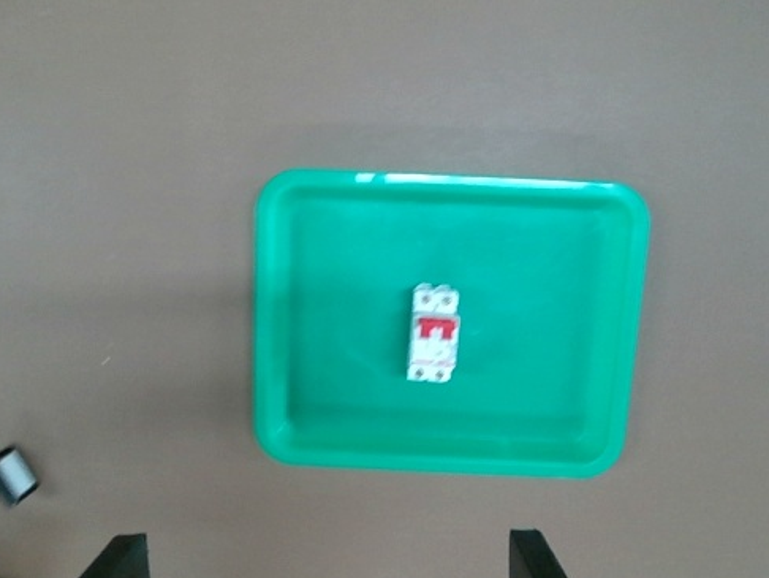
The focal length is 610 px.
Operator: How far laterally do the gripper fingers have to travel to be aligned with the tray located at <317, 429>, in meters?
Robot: It's 0.034 meters to the left.
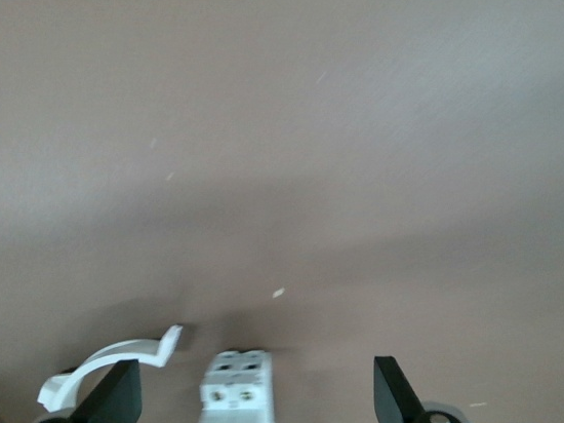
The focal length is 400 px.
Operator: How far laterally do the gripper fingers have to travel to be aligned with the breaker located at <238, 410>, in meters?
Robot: It's 0.015 meters to the left.
